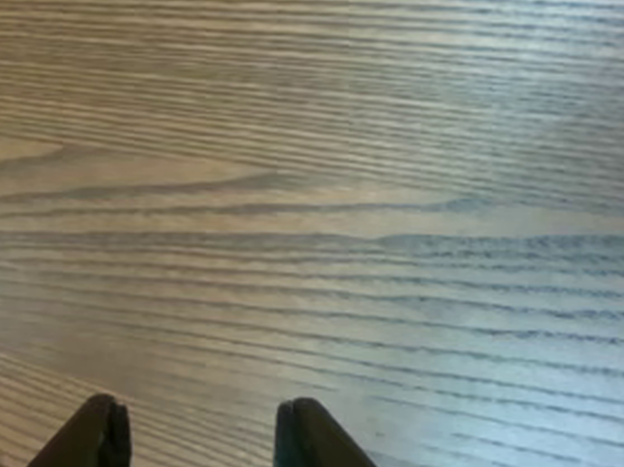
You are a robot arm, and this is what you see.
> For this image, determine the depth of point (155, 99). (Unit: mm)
Roughly 298 millimetres.
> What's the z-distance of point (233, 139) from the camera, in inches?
That's 11.4 inches.
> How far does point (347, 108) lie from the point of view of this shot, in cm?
Roughly 26.8 centimetres from the viewpoint.
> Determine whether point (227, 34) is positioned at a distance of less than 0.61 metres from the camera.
Yes.
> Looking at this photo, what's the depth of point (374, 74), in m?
It's roughly 0.261 metres from the lens.
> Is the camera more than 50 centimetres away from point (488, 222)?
No.
